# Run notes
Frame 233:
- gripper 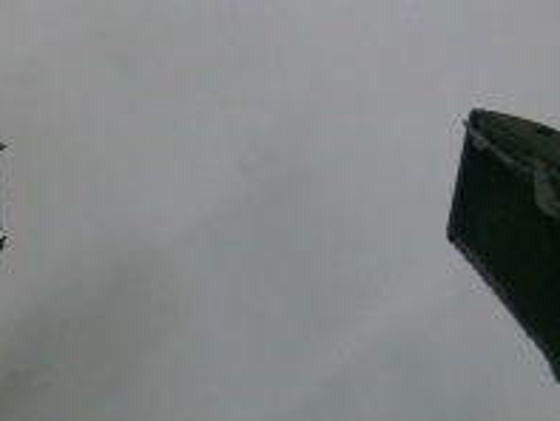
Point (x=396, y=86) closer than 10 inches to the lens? yes
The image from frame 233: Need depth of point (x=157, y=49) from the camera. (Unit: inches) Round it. 7 inches
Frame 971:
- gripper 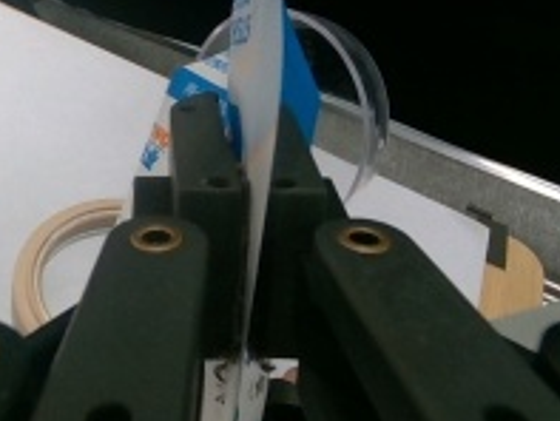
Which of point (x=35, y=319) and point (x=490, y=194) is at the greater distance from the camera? point (x=490, y=194)
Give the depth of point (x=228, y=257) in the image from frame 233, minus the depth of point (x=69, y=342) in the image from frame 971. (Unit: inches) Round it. 4 inches
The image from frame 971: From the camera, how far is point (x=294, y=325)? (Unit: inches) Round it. 4 inches
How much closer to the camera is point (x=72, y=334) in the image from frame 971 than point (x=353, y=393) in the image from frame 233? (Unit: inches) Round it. 3 inches
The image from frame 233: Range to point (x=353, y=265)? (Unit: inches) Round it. 6 inches
